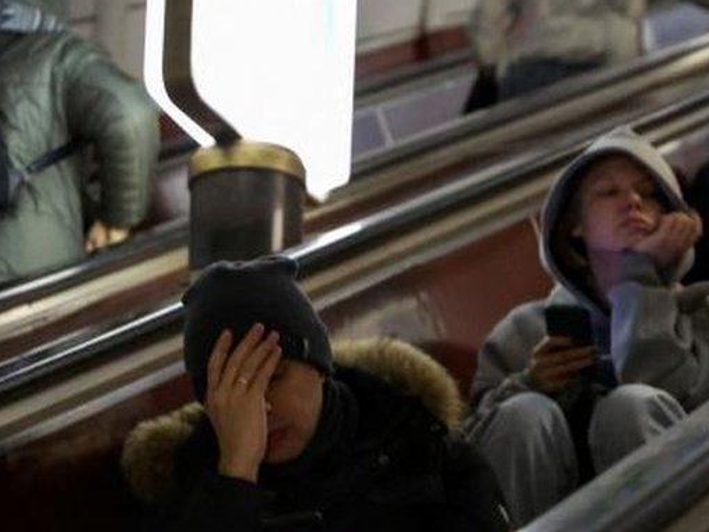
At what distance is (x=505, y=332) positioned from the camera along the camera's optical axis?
4697 mm

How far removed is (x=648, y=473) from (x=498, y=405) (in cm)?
189

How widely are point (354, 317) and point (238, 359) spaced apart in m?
1.45

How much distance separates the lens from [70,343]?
416 cm

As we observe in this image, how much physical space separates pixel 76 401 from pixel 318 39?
104 cm

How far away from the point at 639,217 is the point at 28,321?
1344mm

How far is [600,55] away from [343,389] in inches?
177

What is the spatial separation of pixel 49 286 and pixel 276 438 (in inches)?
73.5

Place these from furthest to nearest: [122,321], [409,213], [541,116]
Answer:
[541,116] → [409,213] → [122,321]

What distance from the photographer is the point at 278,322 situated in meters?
3.52

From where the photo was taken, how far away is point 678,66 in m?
8.43

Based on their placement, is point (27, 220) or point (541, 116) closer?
point (27, 220)

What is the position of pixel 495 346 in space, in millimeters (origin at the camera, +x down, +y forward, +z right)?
(153, 4666, 269)

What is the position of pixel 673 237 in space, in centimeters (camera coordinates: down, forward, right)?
(-5, 457, 60)

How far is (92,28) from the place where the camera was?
35.0 feet

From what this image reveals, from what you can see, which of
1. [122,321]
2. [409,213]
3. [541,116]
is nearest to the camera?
[122,321]

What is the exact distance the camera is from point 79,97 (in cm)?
574

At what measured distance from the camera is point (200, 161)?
4712 mm

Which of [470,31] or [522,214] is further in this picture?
[470,31]

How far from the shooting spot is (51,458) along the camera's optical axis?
3879mm

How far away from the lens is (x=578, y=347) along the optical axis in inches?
166

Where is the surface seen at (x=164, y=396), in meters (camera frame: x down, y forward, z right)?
(0.22, 4.19, -0.32)

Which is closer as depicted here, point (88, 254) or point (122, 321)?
point (122, 321)
